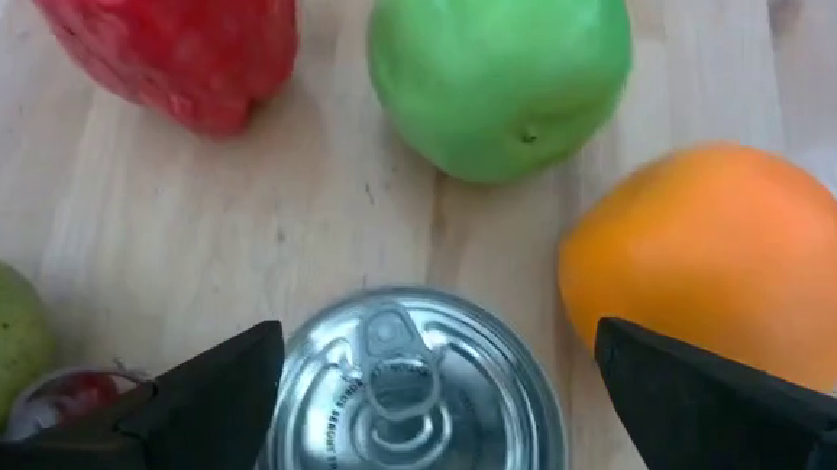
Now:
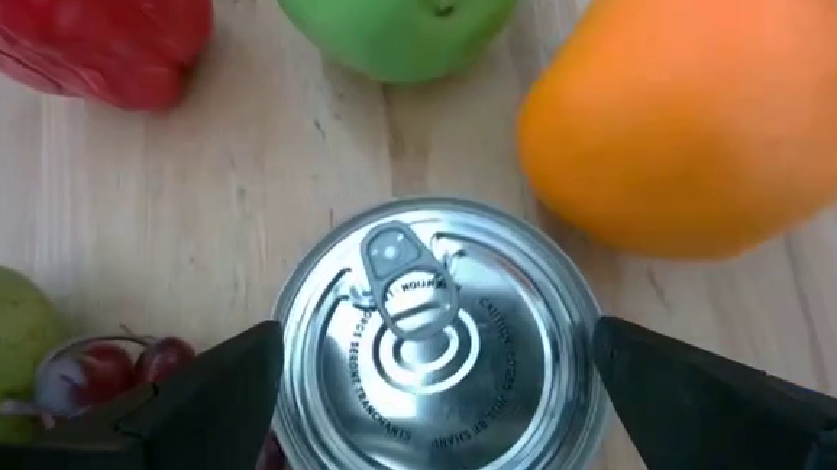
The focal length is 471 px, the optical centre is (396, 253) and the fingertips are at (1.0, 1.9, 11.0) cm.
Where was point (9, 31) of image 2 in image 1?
[130, 51]
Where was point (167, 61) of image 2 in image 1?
[245, 100]
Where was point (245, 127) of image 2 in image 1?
[297, 174]
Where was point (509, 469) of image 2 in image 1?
out of view
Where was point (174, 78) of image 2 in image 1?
[244, 114]
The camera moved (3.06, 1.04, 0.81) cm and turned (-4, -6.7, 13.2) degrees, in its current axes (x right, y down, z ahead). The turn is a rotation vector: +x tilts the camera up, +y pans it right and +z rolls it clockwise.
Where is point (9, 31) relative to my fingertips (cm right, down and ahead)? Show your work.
Match in image 1: (130, 51)
Lens distortion: small
Without the rotation = (130, 51) rotated by (4, 6.7, -13.2) degrees = (152, 84)
Shift in x = 152 - 9 = 143 px
Pixels from centre = 152 - 396 = -244 px
Depth = (focal length · move right - pixels from centre · move ahead) / shift = (471 · 3.06 - (-244) · 0.81) / 143 = (1441.26 - (-197.64)) / 143 = 1638.9 / 143 = 11.5 cm
Right of the camera ≈ -9.6 cm
Down from the camera ≈ -5.5 cm
From the fingertips = (right, down, depth) - fingertips = (-9.6, -5.5, 11.5) - (1.0, 1.9, 11.0) = (-10.6, -7.4, 0.5) cm
Between the fingers? no
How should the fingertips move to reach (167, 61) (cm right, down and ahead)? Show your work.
Match in image 1: (245, 100)
Lens distortion: small
Without the rotation = (245, 100) rotated by (4, 6.7, -13.2) degrees = (267, 101)
Shift in x = 267 - 167 = 100 px
Pixels from centre = 267 - 396 = -129 px
Depth = (focal length · move right - pixels from centre · move ahead) / shift = (471 · 3.06 - (-129) · 0.81) / 100 = (1441.26 - (-104.49)) / 100 = 1545.75 / 100 = 15.5 cm
Right of the camera ≈ -7.6 cm
Down from the camera ≈ -6.4 cm
From the fingertips = (right, down, depth) - fingertips = (-7.6, -6.4, 15.5) - (1.0, 1.9, 11.0) = (-8.6, -8.3, 4.5) cm
Between the fingers? no
